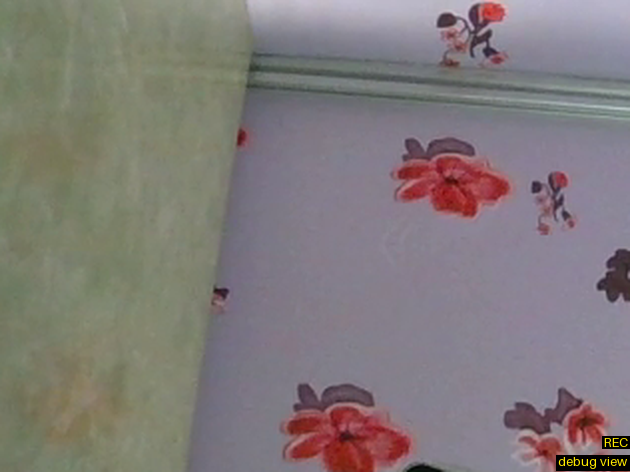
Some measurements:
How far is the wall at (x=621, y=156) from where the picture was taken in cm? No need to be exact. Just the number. 80
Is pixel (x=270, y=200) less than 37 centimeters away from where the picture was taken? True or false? False.
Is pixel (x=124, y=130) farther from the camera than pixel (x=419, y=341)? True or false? False.
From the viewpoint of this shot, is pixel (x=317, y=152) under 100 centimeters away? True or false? True.
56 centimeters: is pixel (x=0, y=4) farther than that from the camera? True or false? False.
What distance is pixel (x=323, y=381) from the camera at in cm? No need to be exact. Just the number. 74
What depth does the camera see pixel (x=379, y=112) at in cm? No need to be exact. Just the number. 82
